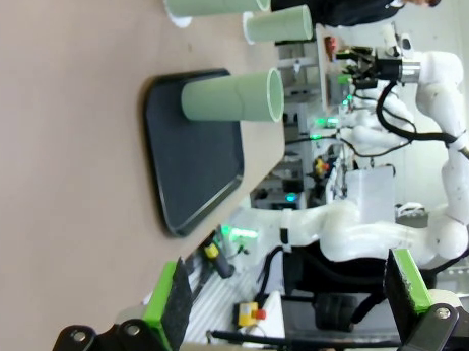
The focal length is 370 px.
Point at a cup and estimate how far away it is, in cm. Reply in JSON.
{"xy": [244, 96], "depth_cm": 57.4}
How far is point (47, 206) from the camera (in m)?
0.345
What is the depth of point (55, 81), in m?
0.363
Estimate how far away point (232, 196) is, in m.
0.813
